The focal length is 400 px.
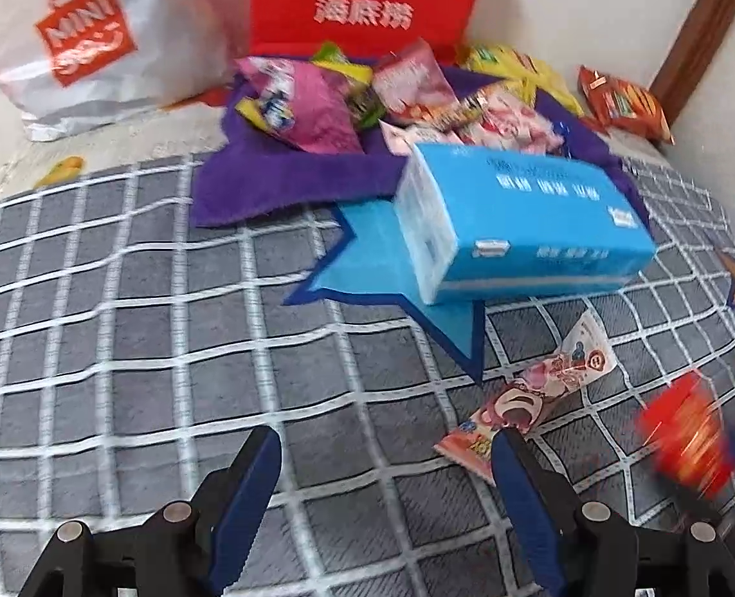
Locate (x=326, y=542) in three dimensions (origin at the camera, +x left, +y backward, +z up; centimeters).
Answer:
(1.8, -13.6, -9.7)

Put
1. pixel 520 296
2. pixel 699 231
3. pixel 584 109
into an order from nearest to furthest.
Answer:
pixel 520 296
pixel 699 231
pixel 584 109

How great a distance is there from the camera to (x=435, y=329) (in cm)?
21.1

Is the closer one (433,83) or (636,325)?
(636,325)

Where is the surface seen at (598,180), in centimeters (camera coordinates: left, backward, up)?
(-15.8, -23.1, 8.5)

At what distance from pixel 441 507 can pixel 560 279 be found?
150 mm

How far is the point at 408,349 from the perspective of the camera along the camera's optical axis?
0.201m

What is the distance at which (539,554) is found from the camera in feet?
0.217

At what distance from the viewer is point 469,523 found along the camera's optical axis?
0.483 feet

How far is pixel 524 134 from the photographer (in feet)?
0.905

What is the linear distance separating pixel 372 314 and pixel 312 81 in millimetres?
160

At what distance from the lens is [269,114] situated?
0.811 feet

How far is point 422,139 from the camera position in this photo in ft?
0.938

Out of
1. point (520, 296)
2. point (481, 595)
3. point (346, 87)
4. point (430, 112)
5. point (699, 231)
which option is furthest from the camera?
point (699, 231)

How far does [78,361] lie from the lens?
16.9 cm

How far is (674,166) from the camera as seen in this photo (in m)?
0.548

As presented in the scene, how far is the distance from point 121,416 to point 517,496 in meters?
0.172

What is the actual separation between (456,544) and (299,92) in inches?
10.56

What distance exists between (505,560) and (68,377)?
0.234 m

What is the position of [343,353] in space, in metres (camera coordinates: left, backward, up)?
(0.012, -0.194, -0.027)

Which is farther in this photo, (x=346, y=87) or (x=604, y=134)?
(x=604, y=134)

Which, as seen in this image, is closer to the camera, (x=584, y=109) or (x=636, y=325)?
(x=636, y=325)

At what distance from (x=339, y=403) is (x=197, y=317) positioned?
88 millimetres
